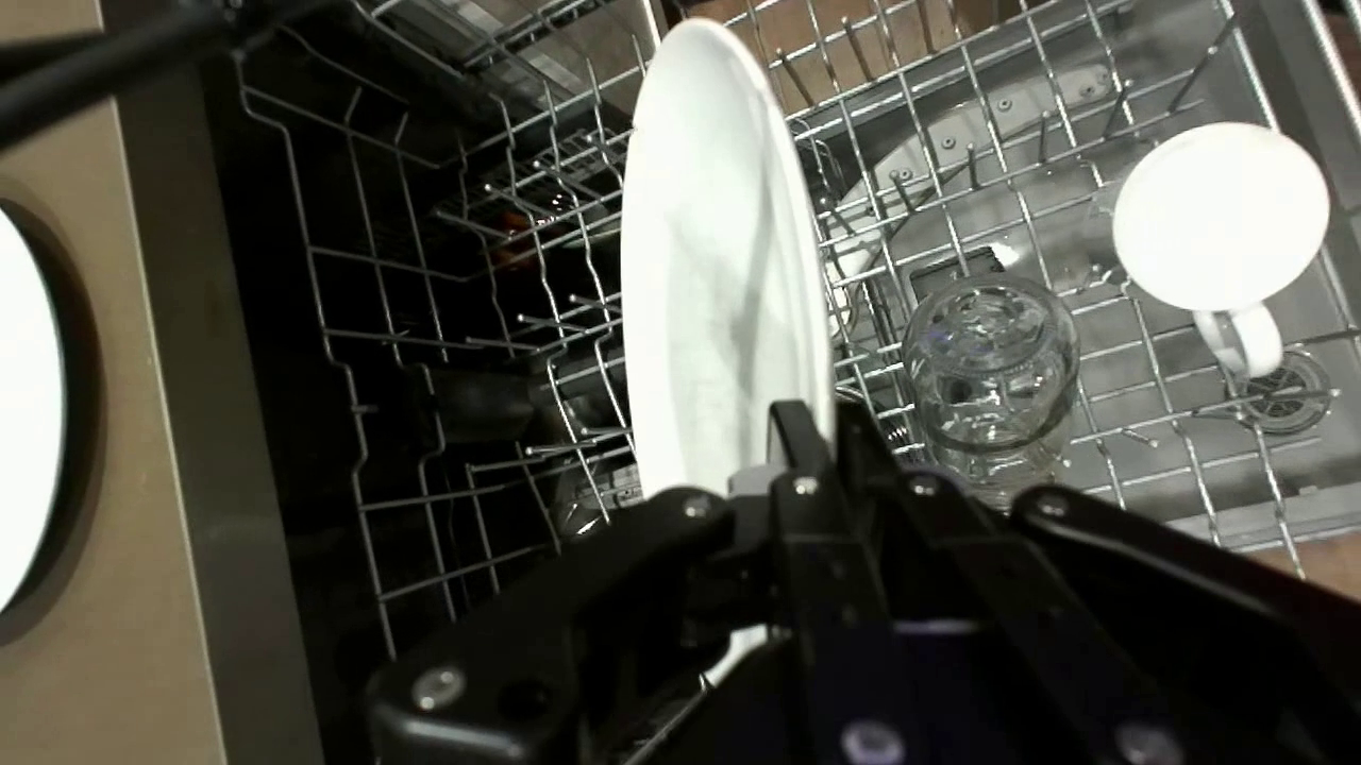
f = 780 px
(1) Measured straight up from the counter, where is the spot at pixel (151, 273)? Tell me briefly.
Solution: It's 0.0 centimeters up.
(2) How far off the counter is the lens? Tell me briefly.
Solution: It's 19.3 centimeters up.
